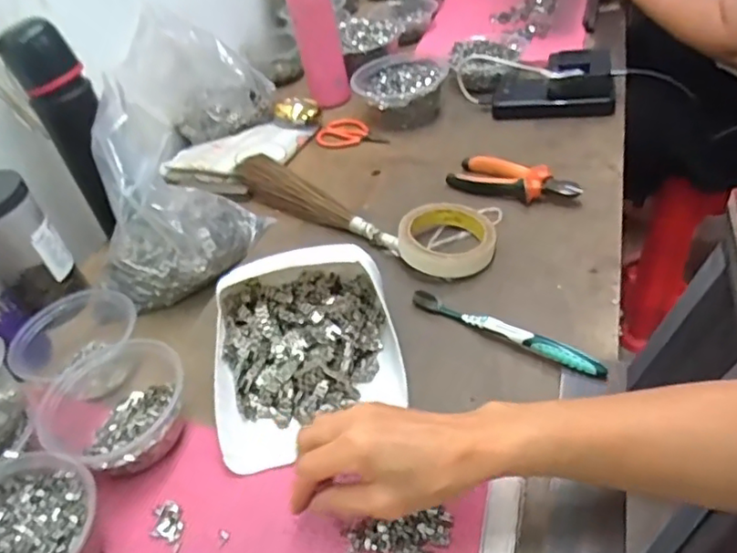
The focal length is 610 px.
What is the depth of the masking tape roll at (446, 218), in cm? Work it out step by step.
Opposite edges: (397, 239), (497, 239)
Real span across the view ≈ 10.3 cm
Apparent span = 497 - 397 = 100 px
Distance = focal length · real span / apparent span = 610 · 10.3 / 100 = 62.8 cm
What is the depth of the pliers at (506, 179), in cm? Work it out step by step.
Opposite edges: (448, 174), (581, 195)
Real span across the view ≈ 15.1 cm
Apparent span = √((581 - 448)² + (195 - 174)²) = 135 px
Distance = focal length · real span / apparent span = 610 · 15.1 / 135 = 68.2 cm
